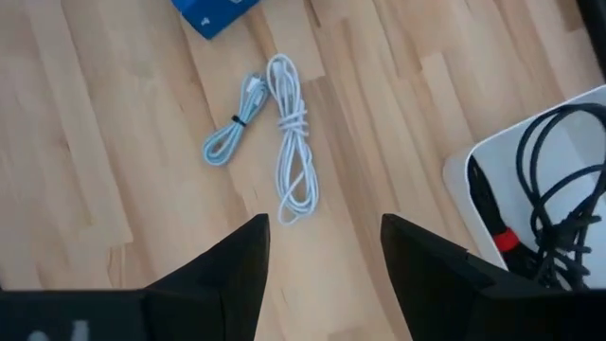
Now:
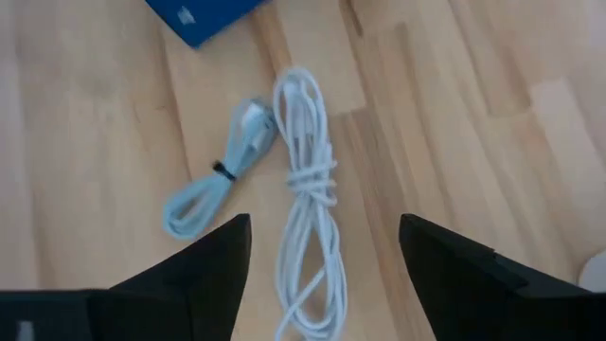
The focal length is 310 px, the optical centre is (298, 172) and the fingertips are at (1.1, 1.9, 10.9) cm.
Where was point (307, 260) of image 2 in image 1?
[293, 166]
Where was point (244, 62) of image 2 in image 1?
[243, 48]
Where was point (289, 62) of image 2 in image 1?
[273, 47]
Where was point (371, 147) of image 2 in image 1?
[328, 100]
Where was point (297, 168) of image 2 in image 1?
[284, 115]
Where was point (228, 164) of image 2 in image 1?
[241, 116]
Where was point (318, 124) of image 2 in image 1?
[295, 88]
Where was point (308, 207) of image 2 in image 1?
[292, 137]
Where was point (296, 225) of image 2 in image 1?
[286, 148]
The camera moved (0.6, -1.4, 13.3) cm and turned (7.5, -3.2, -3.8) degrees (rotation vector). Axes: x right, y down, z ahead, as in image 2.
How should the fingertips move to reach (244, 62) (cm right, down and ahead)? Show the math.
Same point in image 1: (243, 48)
Lens distortion: small
With the camera's turn undone = (243, 48) rotated by (-7.5, 3.2, 3.8) degrees = (269, 91)
Parallax in y = 91 - 62 = 29 px
Pixels from centre = 91 - 172 = -81 px
Depth = (focal length × move down - pixels from centre × move ahead) / parallax = (310 × (-1.4) - (-81) × 13.3) / 29 = (-434 - (-1077.3)) / 29 = 643.3 / 29 = 22.2 cm
Right of the camera = (x - centre x) × depth / focal length = (244 - 298) × 22.2 / 310 = -3.9 cm
Down from the camera = (y - centre y) × depth / focal length = (62 - 172) × 22.2 / 310 = -7.9 cm
From the fingertips = (right, down, depth) - fingertips = (-3.9, -7.9, 22.2) - (1.1, 1.9, 10.9) = (-5.0, -9.8, 11.3) cm
Between the fingers? no
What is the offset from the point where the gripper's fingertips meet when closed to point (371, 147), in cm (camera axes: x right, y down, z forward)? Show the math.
Same point in image 1: (328, 100)
Lens distortion: small
With the camera's turn undone = (328, 100) rotated by (-7.5, 3.2, 3.8) degrees = (348, 144)
Parallax in x = 348 - 371 = -23 px
Pixels from centre = 348 - 298 = 50 px
Depth = (focal length × move right - pixels from centre × move ahead) / parallax = (310 × 0.6 - 50 × 13.3) / (-23) = (186 - 665) / (-23) = -479 / (-23) = 20.8 cm
Right of the camera = (x - centre x) × depth / focal length = (371 - 298) × 20.8 / 310 = 4.9 cm
Down from the camera = (y - centre y) × depth / focal length = (147 - 172) × 20.8 / 310 = -1.7 cm
From the fingertips = (right, down, depth) - fingertips = (4.9, -1.7, 20.8) - (1.1, 1.9, 10.9) = (3.8, -3.6, 9.9) cm
Between the fingers? no
